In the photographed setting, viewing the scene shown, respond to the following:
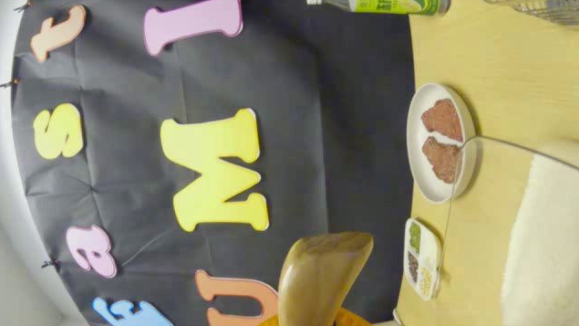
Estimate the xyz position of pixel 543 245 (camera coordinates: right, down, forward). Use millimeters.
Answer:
(303, 100, 235)

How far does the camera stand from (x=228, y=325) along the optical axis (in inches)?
30.39

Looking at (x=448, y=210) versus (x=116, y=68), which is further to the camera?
(x=116, y=68)

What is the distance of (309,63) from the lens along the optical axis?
659 mm

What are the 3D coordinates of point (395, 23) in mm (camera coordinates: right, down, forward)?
(256, -406, 622)

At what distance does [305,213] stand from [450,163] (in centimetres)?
38.9

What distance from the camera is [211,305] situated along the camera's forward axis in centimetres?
77.7

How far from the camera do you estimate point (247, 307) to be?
76.5 cm

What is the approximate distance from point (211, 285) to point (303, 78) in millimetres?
695

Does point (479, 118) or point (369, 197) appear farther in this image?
point (369, 197)

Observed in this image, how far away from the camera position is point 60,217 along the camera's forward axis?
2.490 feet

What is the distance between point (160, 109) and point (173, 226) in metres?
0.37

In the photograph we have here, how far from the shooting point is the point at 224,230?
75.3 cm

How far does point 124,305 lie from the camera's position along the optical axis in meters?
0.79

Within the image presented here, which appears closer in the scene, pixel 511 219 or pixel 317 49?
pixel 511 219

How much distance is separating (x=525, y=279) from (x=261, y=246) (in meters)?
0.63

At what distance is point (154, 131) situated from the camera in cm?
73.4
